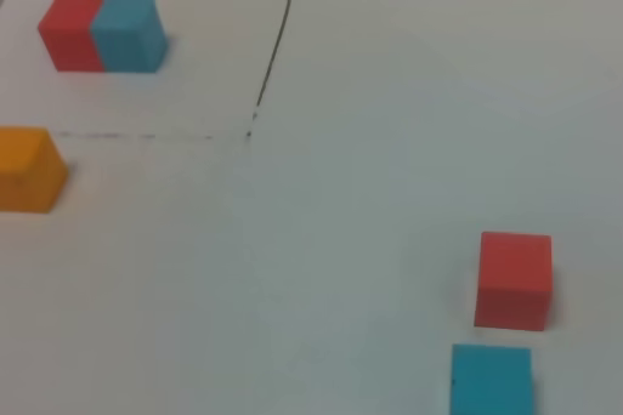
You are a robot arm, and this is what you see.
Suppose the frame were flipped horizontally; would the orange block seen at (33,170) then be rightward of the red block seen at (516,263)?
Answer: Yes.
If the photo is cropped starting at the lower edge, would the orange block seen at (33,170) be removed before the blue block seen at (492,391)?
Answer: No.
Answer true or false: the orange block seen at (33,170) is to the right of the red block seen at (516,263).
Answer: False.
